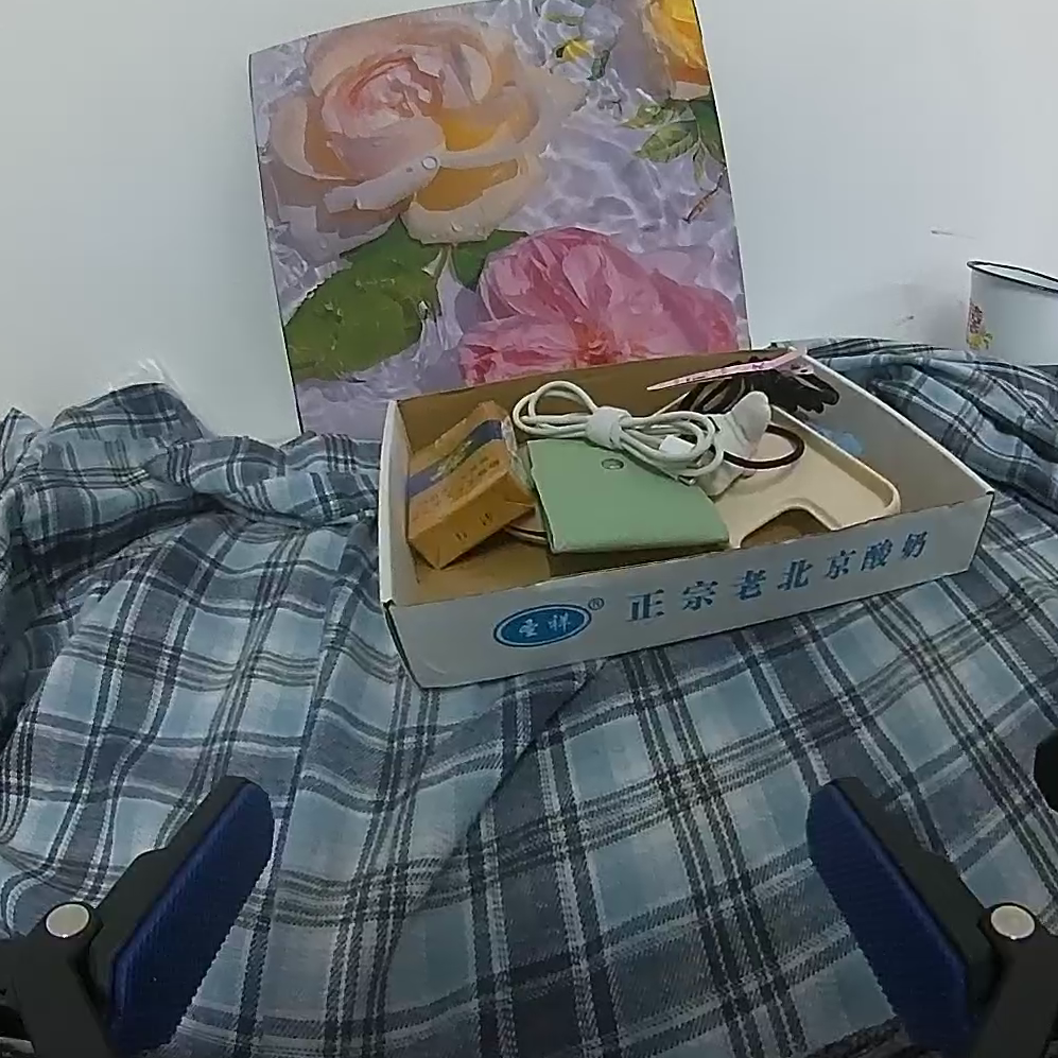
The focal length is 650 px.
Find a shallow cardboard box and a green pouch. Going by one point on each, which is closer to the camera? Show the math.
Shallow cardboard box: at (503, 611), depth ≈ 20.2 cm
Green pouch: at (604, 502), depth ≈ 25.6 cm
Depths: 20.2 < 25.6
Answer: shallow cardboard box
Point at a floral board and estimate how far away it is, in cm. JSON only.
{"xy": [498, 190], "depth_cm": 34.0}
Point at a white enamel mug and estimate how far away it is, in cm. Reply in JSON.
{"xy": [1022, 315], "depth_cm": 35.1}
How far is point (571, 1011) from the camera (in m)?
0.130
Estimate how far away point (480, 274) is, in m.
0.360
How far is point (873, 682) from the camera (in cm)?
20.0
